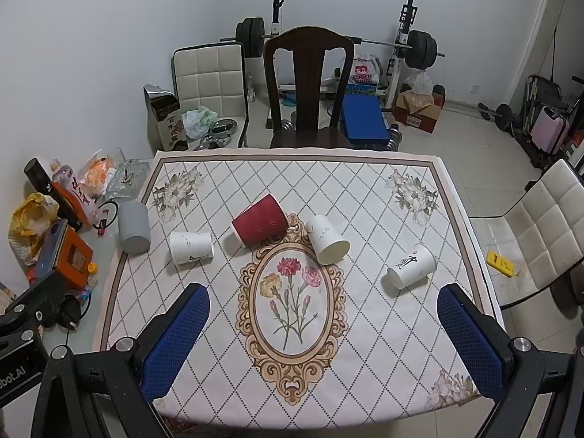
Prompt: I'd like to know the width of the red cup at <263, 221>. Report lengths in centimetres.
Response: 7.5 centimetres.

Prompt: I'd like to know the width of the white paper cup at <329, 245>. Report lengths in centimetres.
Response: 5.8 centimetres.

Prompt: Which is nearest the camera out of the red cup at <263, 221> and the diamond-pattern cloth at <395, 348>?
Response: The diamond-pattern cloth.

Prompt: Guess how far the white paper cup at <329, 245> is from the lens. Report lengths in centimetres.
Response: 52.3 centimetres.

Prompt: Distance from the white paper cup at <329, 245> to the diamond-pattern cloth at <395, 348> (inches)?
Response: 9.6 inches.

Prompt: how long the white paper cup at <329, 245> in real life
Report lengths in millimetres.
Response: 105 millimetres.

